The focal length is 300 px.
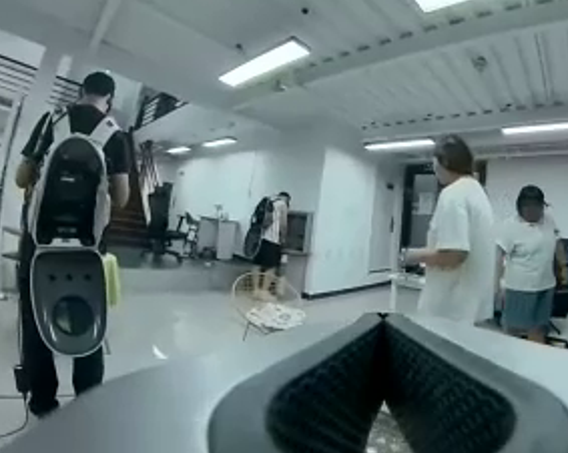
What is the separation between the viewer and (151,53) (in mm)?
3430

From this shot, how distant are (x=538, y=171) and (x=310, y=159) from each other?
13.133 ft

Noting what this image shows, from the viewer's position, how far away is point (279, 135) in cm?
533.8

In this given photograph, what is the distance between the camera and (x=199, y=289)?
15.245 feet

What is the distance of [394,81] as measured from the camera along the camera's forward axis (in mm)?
3046

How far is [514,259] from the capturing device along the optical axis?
1.713m

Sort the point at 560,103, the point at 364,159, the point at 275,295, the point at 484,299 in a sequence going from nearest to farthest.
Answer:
the point at 484,299 → the point at 560,103 → the point at 275,295 → the point at 364,159

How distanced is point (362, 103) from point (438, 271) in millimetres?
3275

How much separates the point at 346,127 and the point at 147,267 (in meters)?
3.729

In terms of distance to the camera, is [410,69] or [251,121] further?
[251,121]

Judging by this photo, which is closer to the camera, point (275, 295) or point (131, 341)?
point (131, 341)

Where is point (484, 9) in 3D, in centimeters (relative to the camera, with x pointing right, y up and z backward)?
(142.9, 164.7, -154.4)

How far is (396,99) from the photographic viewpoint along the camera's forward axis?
11.541ft

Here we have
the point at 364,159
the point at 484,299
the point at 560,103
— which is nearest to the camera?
the point at 484,299

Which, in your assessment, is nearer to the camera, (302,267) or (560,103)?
(560,103)

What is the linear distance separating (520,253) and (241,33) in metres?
3.169

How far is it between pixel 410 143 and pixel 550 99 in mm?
2064

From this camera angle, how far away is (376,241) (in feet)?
18.388

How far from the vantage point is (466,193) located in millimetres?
1131

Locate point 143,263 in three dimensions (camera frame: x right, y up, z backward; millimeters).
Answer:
(-2056, -571, -4609)

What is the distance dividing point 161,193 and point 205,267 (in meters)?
1.470

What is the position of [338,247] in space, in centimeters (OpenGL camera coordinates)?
(86.7, -35.8, -498.4)

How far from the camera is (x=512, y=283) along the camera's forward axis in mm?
1744
